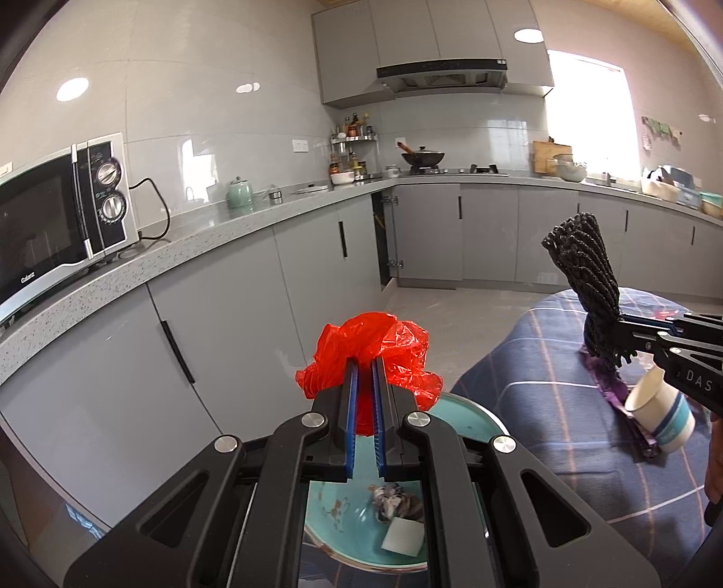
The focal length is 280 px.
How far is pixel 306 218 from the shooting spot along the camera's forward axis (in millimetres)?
857

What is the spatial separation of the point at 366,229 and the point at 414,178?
61.1cm

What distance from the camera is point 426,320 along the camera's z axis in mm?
1593

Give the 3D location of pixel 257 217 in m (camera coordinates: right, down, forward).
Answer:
(-0.252, -0.194, 0.622)

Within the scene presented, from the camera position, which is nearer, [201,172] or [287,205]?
[287,205]

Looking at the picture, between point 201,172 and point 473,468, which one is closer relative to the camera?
point 473,468

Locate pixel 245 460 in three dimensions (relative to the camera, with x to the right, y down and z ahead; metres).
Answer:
(-0.032, 0.044, 0.062)

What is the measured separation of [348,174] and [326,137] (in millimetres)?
599

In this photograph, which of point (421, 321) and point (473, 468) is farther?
point (421, 321)

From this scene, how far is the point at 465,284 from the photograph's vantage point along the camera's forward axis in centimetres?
186.2

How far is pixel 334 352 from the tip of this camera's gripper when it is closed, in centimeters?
1.9

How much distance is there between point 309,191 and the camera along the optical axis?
1.31 meters

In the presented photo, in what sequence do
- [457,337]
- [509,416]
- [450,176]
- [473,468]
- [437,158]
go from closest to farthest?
[473,468] → [509,416] → [457,337] → [450,176] → [437,158]

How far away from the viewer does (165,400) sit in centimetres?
42.0

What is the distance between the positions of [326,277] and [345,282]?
0.539 feet

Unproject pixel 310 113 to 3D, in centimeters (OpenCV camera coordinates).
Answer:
(-37.8, -135.2, 170.2)

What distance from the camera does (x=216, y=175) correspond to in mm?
1101

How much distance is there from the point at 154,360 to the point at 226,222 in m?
0.32

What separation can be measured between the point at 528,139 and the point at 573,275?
2300mm

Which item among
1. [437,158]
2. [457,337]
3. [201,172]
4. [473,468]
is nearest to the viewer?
[473,468]

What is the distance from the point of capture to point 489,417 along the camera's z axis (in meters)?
0.26

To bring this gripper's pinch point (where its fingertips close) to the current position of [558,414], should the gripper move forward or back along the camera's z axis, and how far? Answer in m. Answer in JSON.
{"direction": "forward", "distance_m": 0.089}

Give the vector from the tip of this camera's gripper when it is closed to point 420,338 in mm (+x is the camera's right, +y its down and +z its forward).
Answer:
(30, -14, 8)

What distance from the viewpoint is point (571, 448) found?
0.18 m

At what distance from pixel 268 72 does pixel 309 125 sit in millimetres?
551

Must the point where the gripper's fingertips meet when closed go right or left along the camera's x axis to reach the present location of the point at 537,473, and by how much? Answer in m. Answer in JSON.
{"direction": "right", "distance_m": 0.043}

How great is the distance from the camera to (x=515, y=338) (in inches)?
14.25
